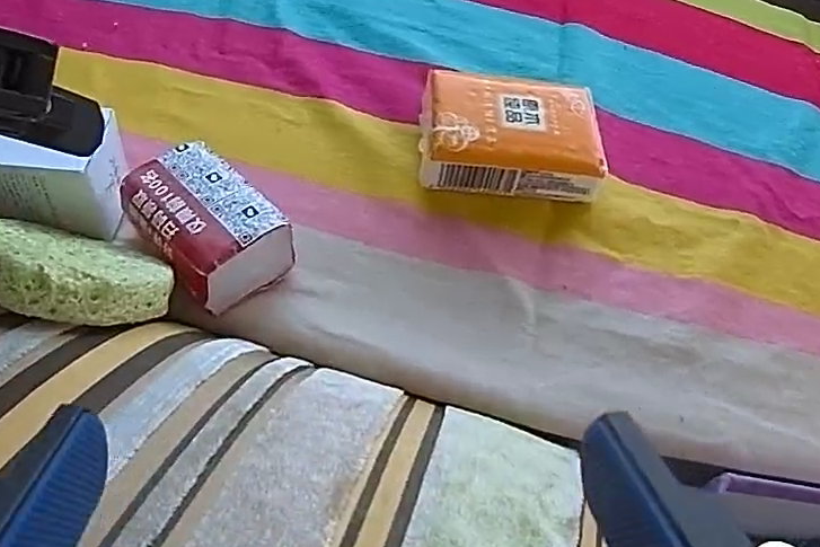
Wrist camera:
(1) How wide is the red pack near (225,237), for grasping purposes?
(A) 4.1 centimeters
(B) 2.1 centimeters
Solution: (A)
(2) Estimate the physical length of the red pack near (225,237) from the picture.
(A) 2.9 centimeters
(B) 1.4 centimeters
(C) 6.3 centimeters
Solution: (C)
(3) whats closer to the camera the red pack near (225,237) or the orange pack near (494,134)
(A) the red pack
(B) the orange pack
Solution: (A)
